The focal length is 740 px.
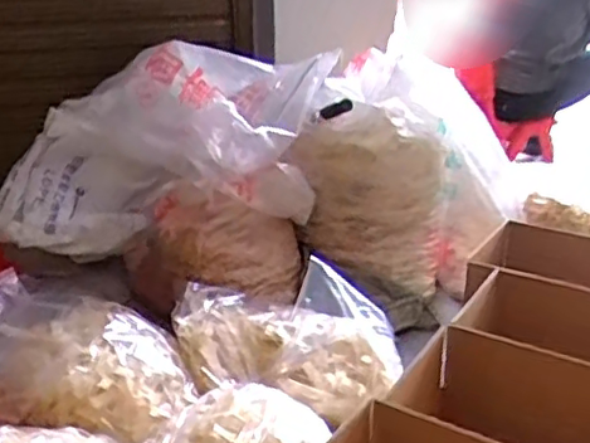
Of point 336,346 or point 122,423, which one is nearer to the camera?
point 122,423

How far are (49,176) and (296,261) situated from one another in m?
0.64

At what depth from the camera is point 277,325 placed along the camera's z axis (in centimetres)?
133.6

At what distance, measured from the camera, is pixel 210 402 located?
112.8cm

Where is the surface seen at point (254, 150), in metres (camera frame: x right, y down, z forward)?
(-0.084, -0.148, 1.540)

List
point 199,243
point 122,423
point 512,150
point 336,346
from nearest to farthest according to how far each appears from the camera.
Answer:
point 122,423
point 336,346
point 199,243
point 512,150

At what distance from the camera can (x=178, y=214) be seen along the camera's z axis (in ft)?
5.18

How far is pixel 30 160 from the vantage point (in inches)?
69.63

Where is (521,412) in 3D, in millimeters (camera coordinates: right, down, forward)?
(309, 260, 1022)

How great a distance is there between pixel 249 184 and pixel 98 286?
515 millimetres

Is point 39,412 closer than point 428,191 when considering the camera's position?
Yes

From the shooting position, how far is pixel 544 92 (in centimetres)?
220.7

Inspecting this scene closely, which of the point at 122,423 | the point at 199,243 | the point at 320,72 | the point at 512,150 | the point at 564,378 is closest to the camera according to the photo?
the point at 564,378

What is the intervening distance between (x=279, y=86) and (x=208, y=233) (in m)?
0.38

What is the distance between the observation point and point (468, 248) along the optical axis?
1.78 m

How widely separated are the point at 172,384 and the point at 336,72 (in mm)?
864

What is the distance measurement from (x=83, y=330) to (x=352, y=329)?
471 millimetres

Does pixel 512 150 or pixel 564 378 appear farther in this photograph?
pixel 512 150

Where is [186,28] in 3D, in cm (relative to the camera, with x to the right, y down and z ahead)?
(-40.2, -71.7, 274.6)

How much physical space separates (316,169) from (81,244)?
0.62 m

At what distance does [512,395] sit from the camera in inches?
39.80

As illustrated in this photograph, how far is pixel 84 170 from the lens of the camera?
6.108 ft

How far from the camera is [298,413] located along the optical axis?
109.6 cm
